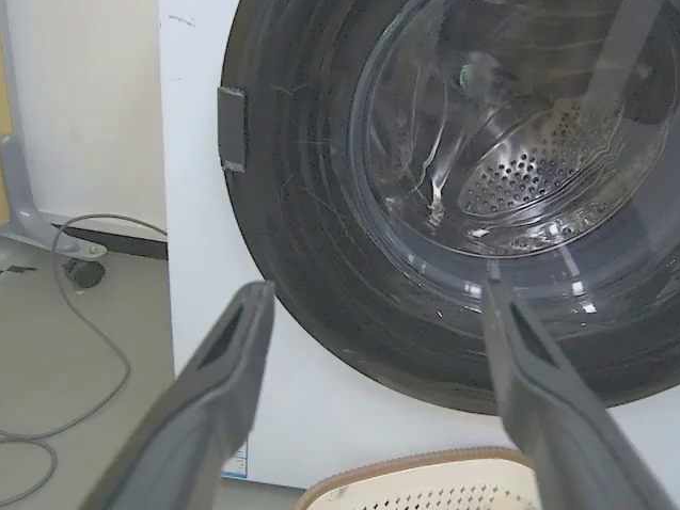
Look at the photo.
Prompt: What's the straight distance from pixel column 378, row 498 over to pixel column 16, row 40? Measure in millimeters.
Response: 991mm

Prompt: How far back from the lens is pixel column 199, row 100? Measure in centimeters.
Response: 42.6cm

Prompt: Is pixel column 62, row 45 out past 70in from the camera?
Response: no

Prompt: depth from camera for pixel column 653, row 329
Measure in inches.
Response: 17.4in

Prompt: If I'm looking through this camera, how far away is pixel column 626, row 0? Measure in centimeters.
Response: 37.0cm

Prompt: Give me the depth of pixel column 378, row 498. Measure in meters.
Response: 0.533m

